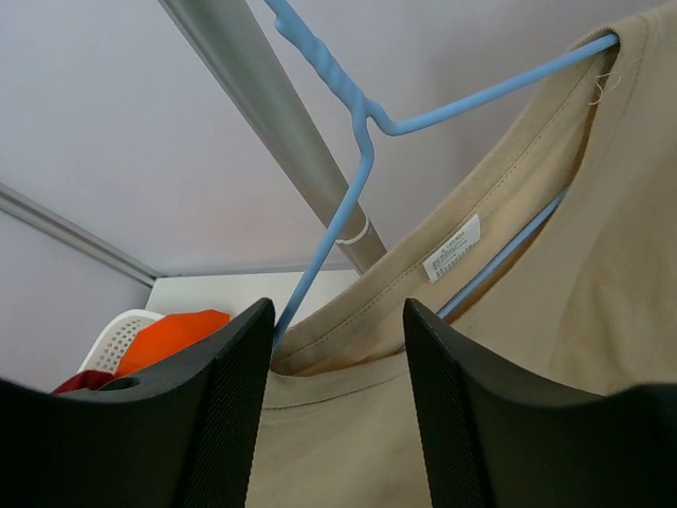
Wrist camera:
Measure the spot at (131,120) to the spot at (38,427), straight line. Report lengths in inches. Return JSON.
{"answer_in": 18.8}

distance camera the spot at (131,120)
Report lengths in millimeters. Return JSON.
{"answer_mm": 444}

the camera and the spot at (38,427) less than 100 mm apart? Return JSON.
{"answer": true}

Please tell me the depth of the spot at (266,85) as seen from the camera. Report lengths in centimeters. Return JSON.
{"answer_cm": 12.4}

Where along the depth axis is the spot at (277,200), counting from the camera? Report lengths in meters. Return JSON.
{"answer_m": 0.540}

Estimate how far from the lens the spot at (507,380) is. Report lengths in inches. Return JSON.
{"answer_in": 3.1}

